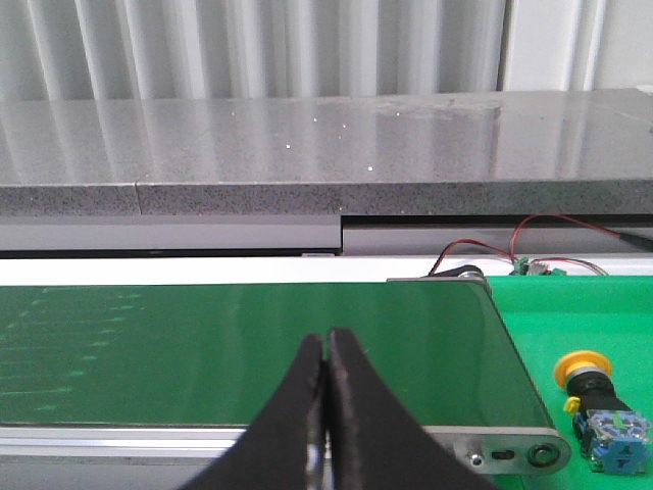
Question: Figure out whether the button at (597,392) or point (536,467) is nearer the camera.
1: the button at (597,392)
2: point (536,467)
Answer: 2: point (536,467)

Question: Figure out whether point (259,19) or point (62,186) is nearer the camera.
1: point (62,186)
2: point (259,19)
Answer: 1: point (62,186)

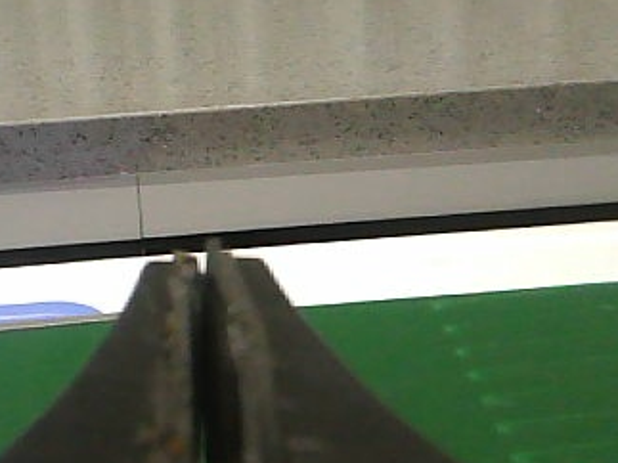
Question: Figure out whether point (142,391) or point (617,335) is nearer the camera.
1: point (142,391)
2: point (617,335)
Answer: 1: point (142,391)

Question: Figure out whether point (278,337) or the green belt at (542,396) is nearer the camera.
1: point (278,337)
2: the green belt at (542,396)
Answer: 1: point (278,337)

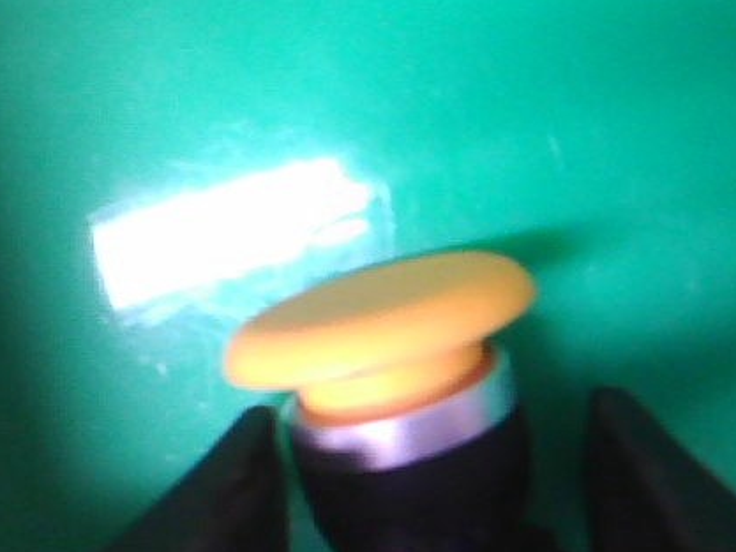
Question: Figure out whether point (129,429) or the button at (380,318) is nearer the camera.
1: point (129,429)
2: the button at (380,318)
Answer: 2: the button at (380,318)

